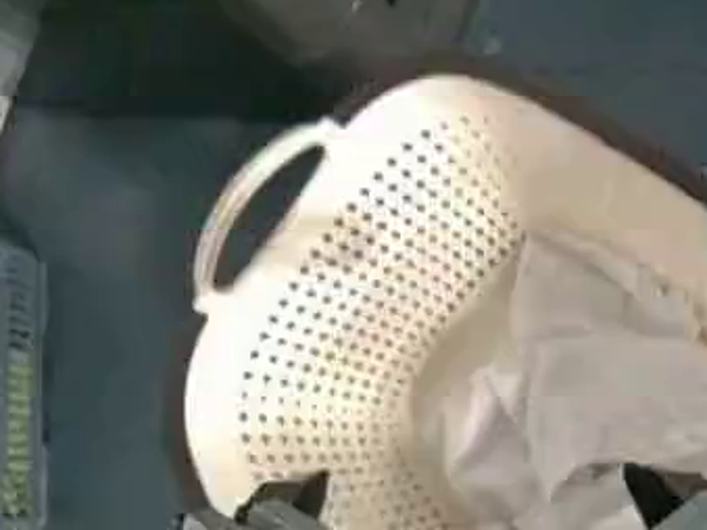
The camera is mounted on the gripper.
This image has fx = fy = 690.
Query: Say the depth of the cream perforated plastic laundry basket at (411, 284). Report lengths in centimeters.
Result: 47.5 cm.
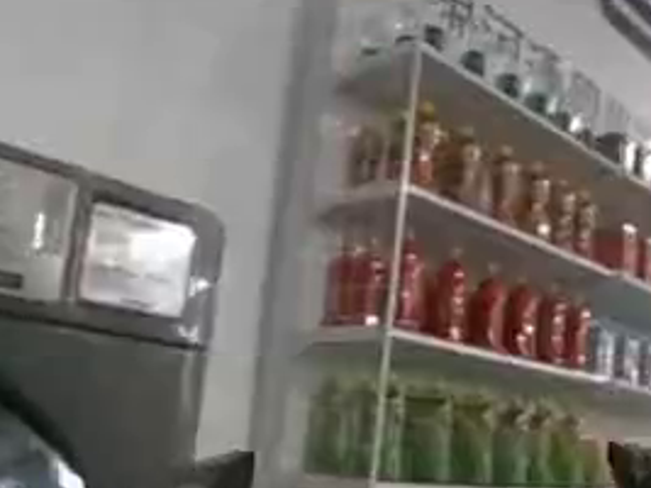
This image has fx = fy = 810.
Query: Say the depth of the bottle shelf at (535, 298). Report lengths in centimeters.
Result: 220.2 cm.
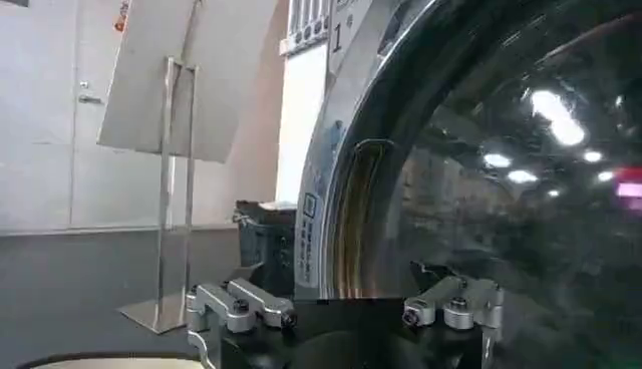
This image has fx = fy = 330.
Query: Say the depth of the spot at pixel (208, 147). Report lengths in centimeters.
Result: 158.2 cm.
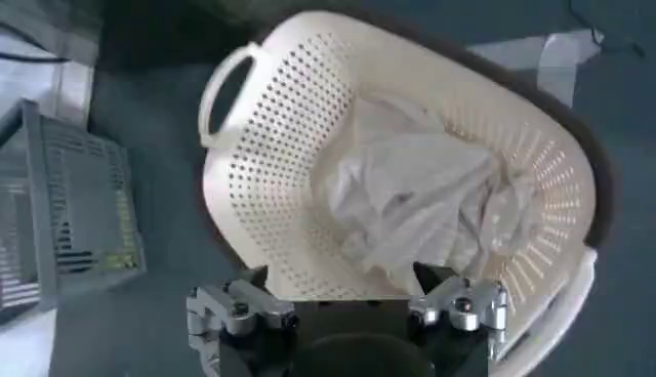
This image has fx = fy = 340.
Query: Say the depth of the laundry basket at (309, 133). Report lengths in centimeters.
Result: 48.2 cm.
